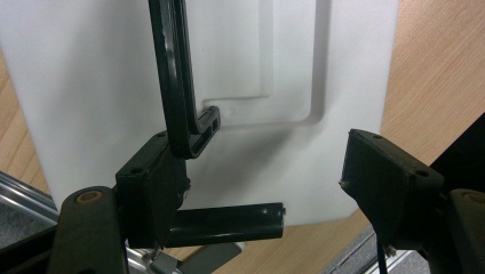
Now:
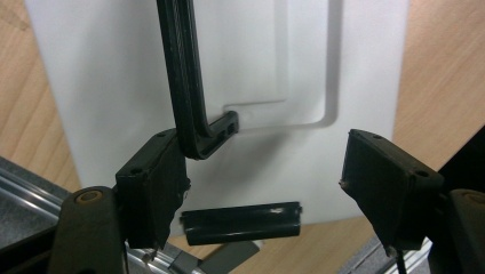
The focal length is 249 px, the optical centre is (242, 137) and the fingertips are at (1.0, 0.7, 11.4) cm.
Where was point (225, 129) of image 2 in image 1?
[211, 126]
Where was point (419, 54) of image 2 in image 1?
[408, 52]
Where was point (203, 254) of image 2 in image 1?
[182, 255]
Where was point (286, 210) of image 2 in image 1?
[270, 211]
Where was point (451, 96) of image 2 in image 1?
[438, 96]
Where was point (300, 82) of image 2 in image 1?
[285, 78]
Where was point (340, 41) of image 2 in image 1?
[328, 38]
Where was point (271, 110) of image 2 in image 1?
[254, 106]
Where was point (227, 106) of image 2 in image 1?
[206, 101]
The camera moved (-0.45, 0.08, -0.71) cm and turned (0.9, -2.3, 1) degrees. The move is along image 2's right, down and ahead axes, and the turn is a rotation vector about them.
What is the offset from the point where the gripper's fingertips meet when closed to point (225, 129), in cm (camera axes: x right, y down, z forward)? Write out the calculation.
Match in image 1: (211, 126)
Lens distortion: small
With the camera's turn undone = (211, 126) rotated by (-0.9, 2.3, -1) degrees = (221, 130)
Disparity in x = 221 − 225 = -4 px, too small to triangulate
Depth ≈ 9.6 cm
Right of the camera = (x − centre x) × depth / focal length = (225 − 242) × 9.6 / 249 = -0.7 cm
Down from the camera = (y − centre y) × depth / focal length = (129 − 137) × 9.6 / 249 = -0.3 cm
Offset = (right, down, depth) − fingertips = (-0.7, -0.3, 9.6) − (1.0, 0.7, 11.4) = (-1.7, -1.0, -1.8) cm
Between the fingers? maybe
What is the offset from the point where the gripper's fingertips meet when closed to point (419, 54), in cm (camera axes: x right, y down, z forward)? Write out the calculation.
Match in image 1: (408, 52)
Lens distortion: small
With the camera's turn undone = (408, 52) rotated by (-0.9, 2.3, -1) degrees = (420, 51)
Disparity in y = 51 − 54 = -3 px, too small to triangulate
Depth ≈ 14.8 cm
Right of the camera = (x − centre x) × depth / focal length = (419 − 242) × 14.8 / 249 = 10.5 cm
Down from the camera = (y − centre y) × depth / focal length = (54 − 137) × 14.8 / 249 = -4.9 cm
Offset = (right, down, depth) − fingertips = (10.5, -4.9, 14.8) − (1.0, 0.7, 11.4) = (9.5, -5.6, 3.4) cm
Between the fingers? no
